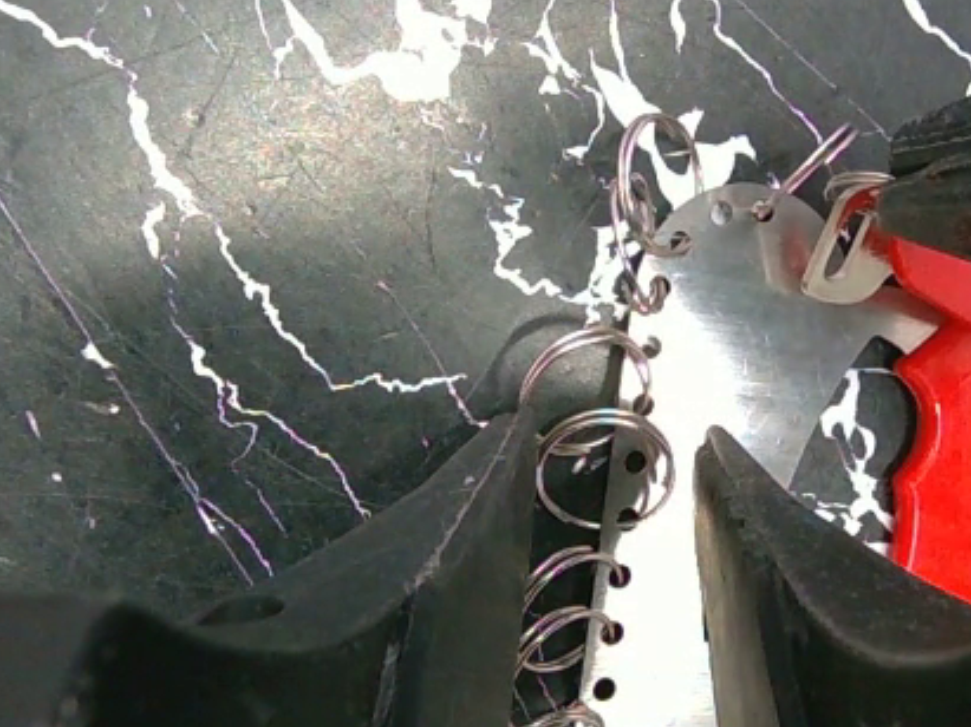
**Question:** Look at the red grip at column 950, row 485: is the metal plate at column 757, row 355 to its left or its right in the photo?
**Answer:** Left.

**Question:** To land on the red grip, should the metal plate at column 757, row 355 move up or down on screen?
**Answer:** Down.

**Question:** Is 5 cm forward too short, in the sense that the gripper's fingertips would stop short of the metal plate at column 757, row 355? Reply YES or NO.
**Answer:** NO.

